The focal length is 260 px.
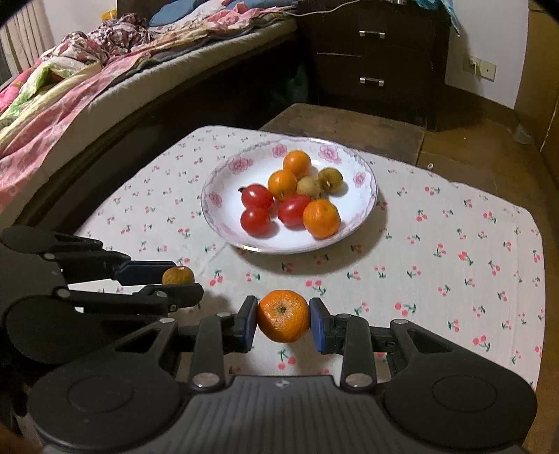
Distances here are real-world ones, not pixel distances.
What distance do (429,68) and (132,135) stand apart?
94.0 centimetres

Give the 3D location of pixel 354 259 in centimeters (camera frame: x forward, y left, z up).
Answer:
(23.6, -6.7, -1.5)

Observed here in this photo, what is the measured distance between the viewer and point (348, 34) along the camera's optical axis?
0.692m

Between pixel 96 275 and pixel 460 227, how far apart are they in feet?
1.109

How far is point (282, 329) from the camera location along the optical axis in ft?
0.423

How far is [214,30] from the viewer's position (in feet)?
1.528

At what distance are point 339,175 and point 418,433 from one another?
25.8cm

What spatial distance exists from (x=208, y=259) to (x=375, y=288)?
0.535 feet

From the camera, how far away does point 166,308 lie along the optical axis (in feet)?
0.448

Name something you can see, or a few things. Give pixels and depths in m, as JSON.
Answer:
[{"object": "tabletop", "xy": [437, 279], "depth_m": 0.207}, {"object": "small orange tangerine", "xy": [283, 316], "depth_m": 0.132}]

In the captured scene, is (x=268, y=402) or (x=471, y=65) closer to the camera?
(x=268, y=402)

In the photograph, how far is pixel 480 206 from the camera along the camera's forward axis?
242 millimetres

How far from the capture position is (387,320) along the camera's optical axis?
194 millimetres

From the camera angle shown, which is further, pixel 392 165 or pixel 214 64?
pixel 214 64

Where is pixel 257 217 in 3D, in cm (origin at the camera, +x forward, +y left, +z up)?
(24.4, 2.3, 2.4)

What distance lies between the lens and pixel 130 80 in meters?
0.341

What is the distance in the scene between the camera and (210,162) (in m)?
0.368

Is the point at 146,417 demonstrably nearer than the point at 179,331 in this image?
Yes
